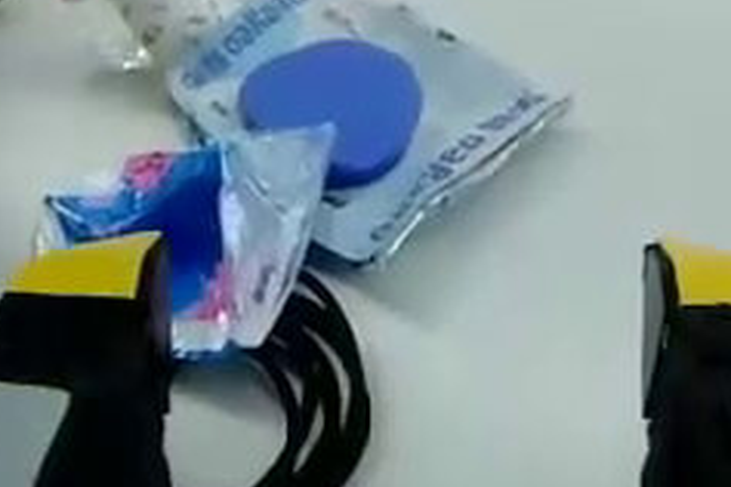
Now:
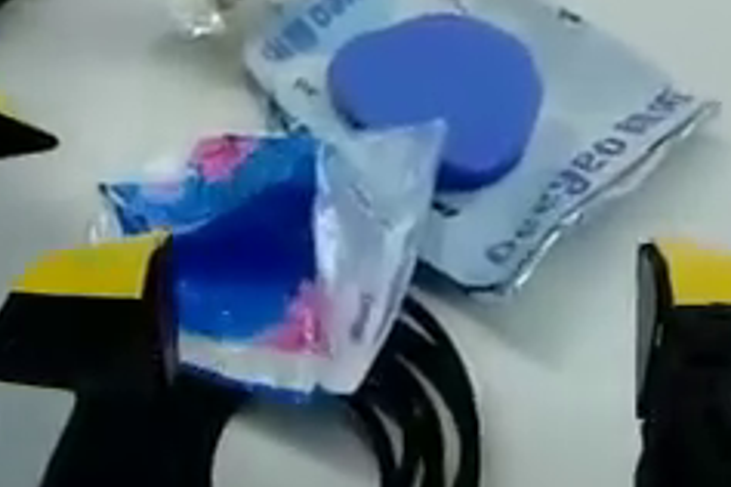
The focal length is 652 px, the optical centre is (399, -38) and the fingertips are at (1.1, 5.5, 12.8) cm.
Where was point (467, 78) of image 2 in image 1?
[357, 92]
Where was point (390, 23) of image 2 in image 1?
[293, 48]
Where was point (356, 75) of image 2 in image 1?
[262, 94]
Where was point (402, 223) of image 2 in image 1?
[296, 209]
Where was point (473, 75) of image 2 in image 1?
[362, 89]
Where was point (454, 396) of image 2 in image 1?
[345, 352]
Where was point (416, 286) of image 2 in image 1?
[310, 263]
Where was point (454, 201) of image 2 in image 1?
[344, 195]
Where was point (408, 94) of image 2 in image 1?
[306, 107]
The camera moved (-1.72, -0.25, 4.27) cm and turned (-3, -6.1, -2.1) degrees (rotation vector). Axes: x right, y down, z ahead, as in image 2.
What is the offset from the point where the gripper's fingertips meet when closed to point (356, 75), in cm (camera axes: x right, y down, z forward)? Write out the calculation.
Match in image 1: (262, 94)
Lens distortion: too large to triangulate
Depth by eye ≈ 28.5 cm
Right of the camera = (x − centre x) × depth / focal length = (356 − 399) × 28.5 / 652 = -1.9 cm
Down from the camera = (y − centre y) × depth / focal length = (75 − (-38)) × 28.5 / 652 = 4.9 cm
Offset = (right, down, depth) − fingertips = (-1.9, 4.9, 28.5) − (1.1, 5.5, 12.8) = (-3.0, -0.6, 15.7) cm
Would closing now pinch that exact spot? no
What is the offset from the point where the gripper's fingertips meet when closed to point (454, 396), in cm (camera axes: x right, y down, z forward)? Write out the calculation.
Match in image 1: (345, 352)
Lens distortion: too large to triangulate
Depth by eye ≈ 14.9 cm
Right of the camera ≈ 1.5 cm
Down from the camera ≈ 11.8 cm
Offset = (right, down, depth) − fingertips = (1.5, 11.8, 14.9) − (1.1, 5.5, 12.8) = (0.4, 6.3, 2.1) cm
Would closing now pinch that exact spot? no
